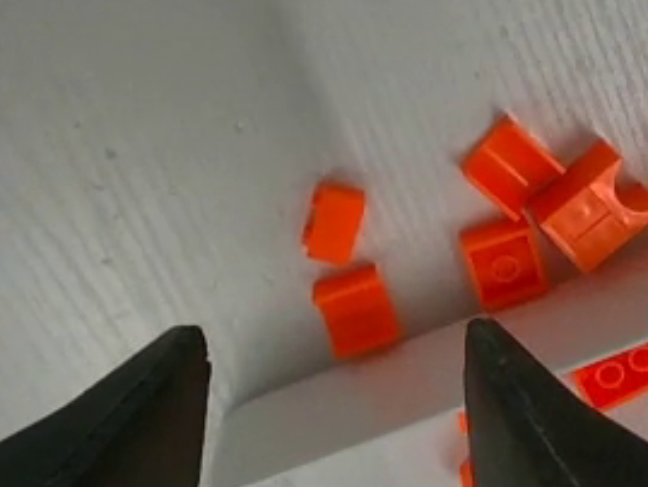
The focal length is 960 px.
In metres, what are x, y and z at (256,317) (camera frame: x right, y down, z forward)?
(-0.015, 0.017, 0.221)

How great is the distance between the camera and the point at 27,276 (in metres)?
0.219

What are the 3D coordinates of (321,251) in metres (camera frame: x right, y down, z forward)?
(0.000, 0.002, 0.209)

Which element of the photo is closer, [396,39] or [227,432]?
[396,39]

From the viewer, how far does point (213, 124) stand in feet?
0.674

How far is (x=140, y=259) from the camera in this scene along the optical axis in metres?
0.217

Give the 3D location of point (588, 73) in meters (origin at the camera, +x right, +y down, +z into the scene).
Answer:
(0.057, -0.036, 0.200)

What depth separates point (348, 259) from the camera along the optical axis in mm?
210

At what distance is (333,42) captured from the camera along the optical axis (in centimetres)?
19.9

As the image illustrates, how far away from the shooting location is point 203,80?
20.2cm

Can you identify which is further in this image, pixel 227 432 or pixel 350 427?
pixel 227 432

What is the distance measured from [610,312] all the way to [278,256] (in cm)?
7.4

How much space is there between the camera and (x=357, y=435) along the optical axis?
188 millimetres

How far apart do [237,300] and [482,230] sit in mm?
58

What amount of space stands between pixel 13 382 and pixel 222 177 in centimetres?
7.2

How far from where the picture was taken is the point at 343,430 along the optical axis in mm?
193

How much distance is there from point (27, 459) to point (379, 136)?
12.7 centimetres

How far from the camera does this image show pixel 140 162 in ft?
0.684

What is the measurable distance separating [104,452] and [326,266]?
0.124m
